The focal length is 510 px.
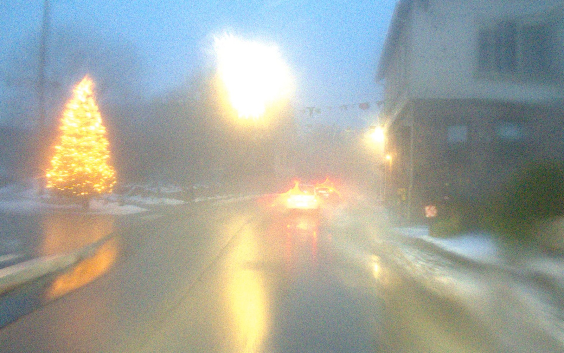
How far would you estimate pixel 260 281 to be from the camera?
785 cm

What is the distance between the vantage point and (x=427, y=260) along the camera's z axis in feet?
31.2

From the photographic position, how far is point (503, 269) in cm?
855

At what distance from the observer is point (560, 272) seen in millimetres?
7728

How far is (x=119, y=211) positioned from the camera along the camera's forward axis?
22057 mm

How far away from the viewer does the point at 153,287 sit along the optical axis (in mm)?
7070

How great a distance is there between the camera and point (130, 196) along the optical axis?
29.0 metres

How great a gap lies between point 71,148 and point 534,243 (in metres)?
18.5

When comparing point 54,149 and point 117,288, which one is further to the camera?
point 54,149

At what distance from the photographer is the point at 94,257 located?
10.4m

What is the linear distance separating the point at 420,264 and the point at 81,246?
700cm

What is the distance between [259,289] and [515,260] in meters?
4.97

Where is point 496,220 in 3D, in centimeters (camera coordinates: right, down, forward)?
(410, 80, 977)

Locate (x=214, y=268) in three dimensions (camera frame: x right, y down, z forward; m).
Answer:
(-1.16, 1.51, 8.84)

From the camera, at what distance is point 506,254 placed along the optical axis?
366 inches

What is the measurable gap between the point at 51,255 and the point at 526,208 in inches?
337

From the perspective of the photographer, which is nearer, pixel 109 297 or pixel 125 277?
pixel 109 297

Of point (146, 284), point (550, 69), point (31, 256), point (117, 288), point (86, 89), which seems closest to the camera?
point (117, 288)

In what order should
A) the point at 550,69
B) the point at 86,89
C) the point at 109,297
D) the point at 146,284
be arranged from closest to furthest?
the point at 109,297, the point at 146,284, the point at 550,69, the point at 86,89

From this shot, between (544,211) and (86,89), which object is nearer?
(544,211)

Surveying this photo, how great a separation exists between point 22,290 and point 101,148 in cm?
1548

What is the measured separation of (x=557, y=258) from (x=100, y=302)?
269 inches

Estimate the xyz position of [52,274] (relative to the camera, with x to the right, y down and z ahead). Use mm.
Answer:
(-3741, 1517, 8364)
